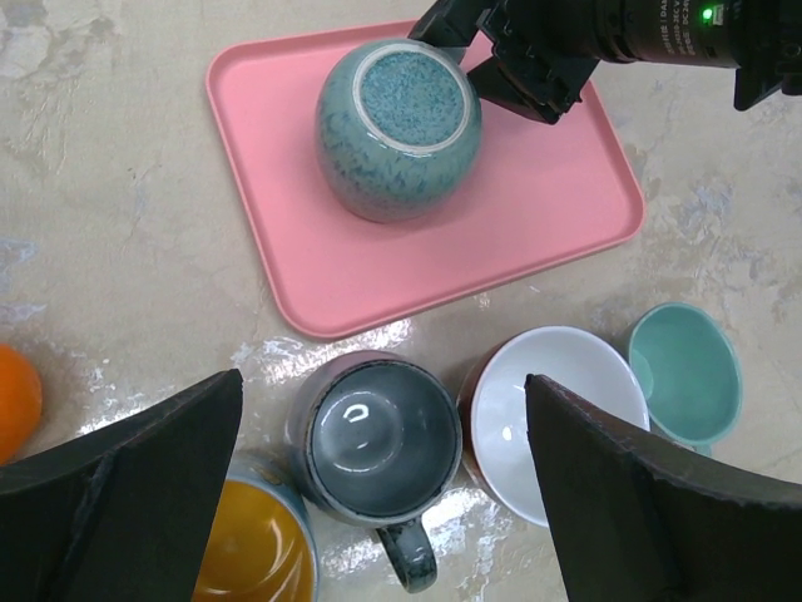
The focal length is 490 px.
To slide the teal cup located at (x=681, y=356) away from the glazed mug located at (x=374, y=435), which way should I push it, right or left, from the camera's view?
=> Right.
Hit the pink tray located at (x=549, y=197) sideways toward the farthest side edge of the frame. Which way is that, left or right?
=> Left.
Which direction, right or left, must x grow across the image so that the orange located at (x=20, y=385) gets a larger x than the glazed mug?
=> Left.
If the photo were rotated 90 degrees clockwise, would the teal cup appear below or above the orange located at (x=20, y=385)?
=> Below.
